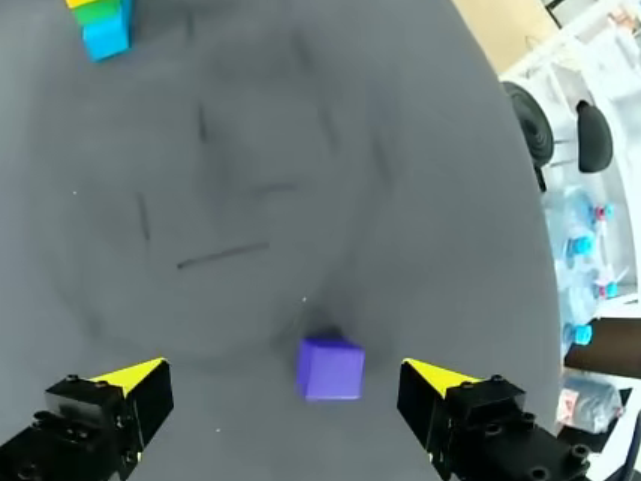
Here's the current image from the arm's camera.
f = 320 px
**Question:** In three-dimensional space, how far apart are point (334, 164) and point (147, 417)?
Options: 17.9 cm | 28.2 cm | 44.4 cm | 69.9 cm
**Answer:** 17.9 cm

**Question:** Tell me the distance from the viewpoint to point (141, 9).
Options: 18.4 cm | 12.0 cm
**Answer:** 18.4 cm

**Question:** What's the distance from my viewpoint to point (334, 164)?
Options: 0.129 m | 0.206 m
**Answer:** 0.206 m

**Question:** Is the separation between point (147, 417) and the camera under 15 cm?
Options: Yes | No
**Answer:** Yes

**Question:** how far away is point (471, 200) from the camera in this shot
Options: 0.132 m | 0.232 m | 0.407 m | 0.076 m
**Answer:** 0.232 m

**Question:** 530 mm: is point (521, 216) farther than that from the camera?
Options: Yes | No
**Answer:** No

